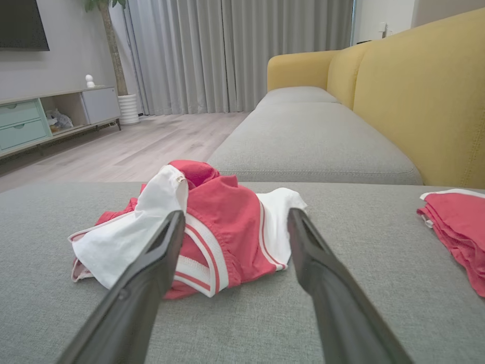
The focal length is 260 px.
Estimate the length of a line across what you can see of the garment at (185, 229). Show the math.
Actual span ~ 14.0 cm
Endpoints: (174, 297), (197, 162)
Apparent span = sqrt((197 - 174)**2 + (297 - 162)**2) = 137 px
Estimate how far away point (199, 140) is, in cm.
233.4
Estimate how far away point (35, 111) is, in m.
1.982
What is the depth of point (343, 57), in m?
1.828
